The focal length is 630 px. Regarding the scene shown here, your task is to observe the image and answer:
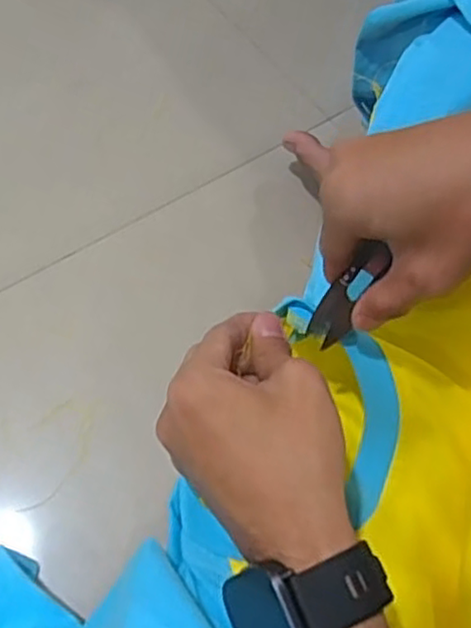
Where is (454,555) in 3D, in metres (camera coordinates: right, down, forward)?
(0.115, 0.120, 0.407)

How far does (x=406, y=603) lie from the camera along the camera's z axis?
38.9 centimetres

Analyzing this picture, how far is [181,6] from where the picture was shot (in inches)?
29.25

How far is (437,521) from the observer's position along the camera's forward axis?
1.350 feet

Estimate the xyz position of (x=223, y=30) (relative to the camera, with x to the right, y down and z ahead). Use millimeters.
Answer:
(-12, -363, 754)

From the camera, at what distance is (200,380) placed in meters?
0.33

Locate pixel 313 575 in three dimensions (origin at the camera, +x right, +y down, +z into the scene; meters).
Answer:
(0.028, 0.096, 0.292)

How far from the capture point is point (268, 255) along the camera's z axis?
0.62 m

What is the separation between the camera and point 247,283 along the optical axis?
1.978 ft

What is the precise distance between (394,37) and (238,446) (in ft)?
1.30

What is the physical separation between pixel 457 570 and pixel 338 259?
17.9cm

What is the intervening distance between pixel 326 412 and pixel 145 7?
0.61 meters

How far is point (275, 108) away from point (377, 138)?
1.373 feet

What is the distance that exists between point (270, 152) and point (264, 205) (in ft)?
0.21

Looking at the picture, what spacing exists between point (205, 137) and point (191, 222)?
0.14 metres

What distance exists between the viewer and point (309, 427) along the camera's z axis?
0.31m

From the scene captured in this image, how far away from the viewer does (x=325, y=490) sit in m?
0.30

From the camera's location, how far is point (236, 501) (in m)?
0.31
